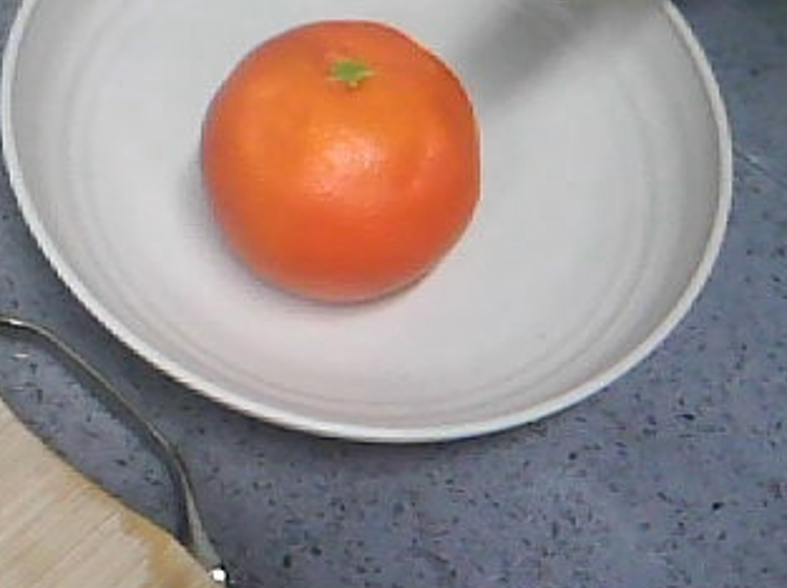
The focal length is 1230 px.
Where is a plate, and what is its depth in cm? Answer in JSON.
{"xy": [584, 257], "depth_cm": 35.4}
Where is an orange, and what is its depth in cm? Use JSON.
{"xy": [338, 131], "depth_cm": 29.4}
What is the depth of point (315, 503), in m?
0.315
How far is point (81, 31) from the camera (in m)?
0.352
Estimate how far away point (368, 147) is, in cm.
29.4
